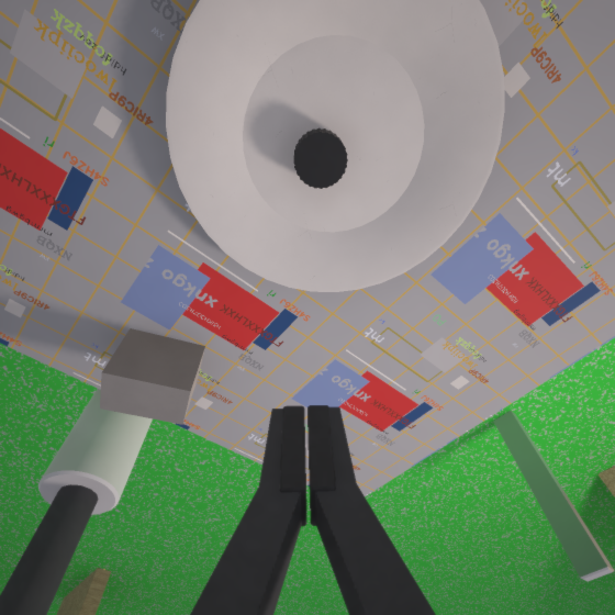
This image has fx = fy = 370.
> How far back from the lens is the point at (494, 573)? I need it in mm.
2202 millimeters.
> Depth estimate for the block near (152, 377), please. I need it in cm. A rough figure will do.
30 centimeters.
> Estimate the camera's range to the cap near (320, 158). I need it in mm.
240 millimeters.
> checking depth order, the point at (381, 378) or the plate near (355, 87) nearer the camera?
The plate near (355, 87).
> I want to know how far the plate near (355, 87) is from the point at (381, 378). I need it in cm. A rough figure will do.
26 centimeters.
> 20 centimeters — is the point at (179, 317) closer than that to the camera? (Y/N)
N.
